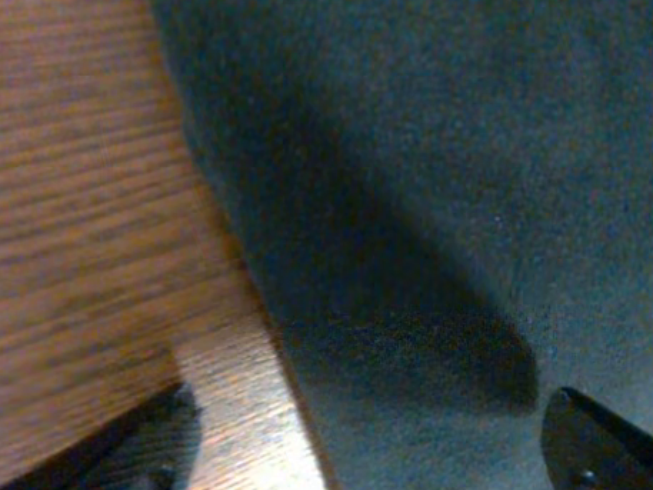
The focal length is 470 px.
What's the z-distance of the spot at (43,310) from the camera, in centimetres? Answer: Somewhere near 9.2 centimetres.
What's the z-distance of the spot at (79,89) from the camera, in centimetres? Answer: Somewhere near 9.2 centimetres.
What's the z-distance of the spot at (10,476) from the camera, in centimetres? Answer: Somewhere near 9.2 centimetres.
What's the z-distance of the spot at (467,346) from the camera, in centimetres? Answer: Somewhere near 11.2 centimetres.
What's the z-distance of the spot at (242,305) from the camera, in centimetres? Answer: Somewhere near 10.5 centimetres.
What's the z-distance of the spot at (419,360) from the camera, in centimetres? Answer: Somewhere near 10.9 centimetres.
